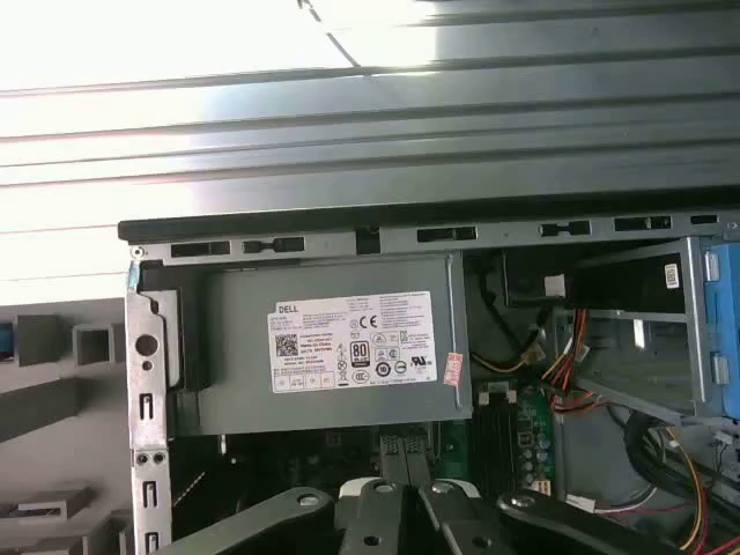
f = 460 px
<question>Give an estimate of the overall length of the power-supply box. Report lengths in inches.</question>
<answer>approx. 4.8 in</answer>
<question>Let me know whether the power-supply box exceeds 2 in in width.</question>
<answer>yes</answer>
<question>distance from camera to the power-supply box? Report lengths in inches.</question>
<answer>approx. 8.4 in</answer>
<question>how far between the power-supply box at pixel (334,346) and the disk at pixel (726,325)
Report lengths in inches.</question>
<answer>approx. 7.1 in</answer>
